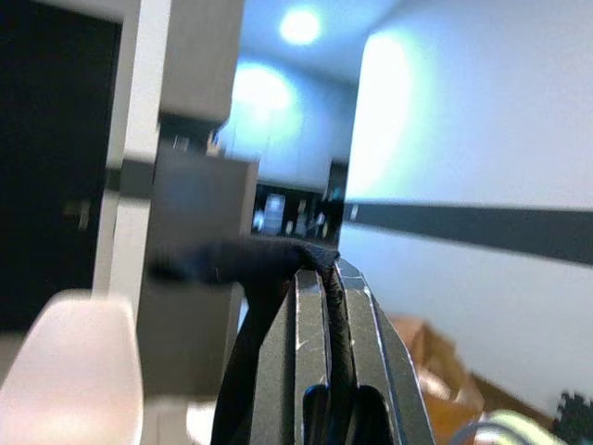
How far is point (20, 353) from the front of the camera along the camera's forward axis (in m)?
0.875

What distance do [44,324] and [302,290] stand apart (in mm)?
1057

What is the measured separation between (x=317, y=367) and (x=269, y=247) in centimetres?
4.3

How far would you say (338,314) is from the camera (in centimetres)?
7.7

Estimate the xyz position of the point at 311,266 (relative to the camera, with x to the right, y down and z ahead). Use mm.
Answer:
(3, 12, 98)

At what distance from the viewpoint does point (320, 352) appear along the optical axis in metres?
0.068

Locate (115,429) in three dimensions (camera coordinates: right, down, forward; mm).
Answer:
(-411, 465, 834)

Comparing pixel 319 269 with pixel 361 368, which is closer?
pixel 361 368

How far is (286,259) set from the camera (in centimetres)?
10.4

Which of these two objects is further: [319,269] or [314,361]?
[319,269]

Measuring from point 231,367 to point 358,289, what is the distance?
5.2 cm

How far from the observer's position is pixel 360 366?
6.5cm

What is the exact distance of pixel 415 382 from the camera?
2.59 inches

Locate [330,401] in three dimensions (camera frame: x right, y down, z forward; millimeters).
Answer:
(5, 32, 67)

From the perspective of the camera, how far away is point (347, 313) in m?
0.075

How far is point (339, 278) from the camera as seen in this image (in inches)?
3.46

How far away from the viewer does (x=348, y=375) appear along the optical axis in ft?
0.221
